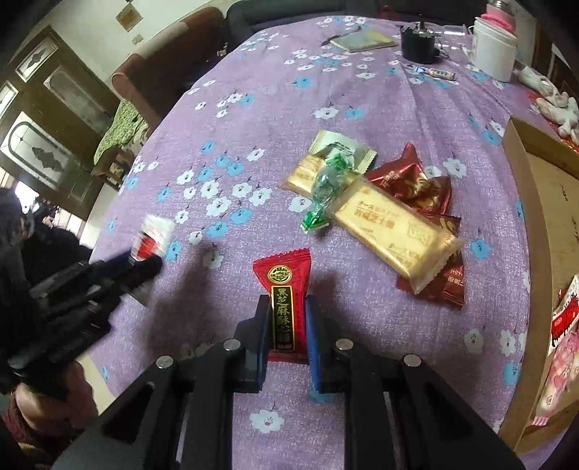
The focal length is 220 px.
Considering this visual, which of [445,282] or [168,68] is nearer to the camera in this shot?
[445,282]

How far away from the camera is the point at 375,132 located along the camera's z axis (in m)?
0.19

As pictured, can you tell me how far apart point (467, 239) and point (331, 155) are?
135 millimetres

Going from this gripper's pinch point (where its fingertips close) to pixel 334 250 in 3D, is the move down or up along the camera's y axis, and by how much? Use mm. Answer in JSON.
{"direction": "up", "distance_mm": 31}

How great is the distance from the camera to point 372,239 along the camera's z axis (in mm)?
128

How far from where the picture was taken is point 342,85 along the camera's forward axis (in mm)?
229

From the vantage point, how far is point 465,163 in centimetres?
14.9

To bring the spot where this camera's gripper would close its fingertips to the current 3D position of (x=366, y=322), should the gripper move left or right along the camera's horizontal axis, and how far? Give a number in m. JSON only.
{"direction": "right", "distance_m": 0.053}

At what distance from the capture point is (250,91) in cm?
28.1

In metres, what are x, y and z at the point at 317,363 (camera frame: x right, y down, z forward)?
(0.011, 0.045, 0.073)

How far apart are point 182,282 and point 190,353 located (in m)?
0.07

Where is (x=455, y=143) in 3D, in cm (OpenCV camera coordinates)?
(16.6, -9.9, 15.8)

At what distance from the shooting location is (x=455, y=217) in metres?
0.12

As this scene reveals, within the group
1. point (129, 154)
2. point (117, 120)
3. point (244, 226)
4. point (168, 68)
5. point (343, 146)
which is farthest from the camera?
point (117, 120)

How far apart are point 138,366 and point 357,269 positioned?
241mm

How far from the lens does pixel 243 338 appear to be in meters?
0.09

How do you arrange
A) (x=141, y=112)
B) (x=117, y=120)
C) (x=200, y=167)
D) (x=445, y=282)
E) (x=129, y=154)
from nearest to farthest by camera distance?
(x=445, y=282)
(x=200, y=167)
(x=141, y=112)
(x=129, y=154)
(x=117, y=120)

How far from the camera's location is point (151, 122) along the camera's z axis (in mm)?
1050

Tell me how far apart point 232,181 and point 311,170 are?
87 millimetres

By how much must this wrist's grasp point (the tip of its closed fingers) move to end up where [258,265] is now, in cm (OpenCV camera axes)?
(-1.8, -2.3, 0.2)

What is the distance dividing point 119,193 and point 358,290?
38.3 centimetres

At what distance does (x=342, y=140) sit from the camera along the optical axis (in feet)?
0.57

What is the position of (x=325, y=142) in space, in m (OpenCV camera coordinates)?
(0.033, -0.088, 0.180)

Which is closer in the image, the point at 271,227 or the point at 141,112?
the point at 271,227

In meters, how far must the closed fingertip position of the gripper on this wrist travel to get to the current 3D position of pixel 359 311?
0.05

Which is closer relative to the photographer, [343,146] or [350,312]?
[350,312]

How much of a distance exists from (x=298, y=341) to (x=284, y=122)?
22.8 cm
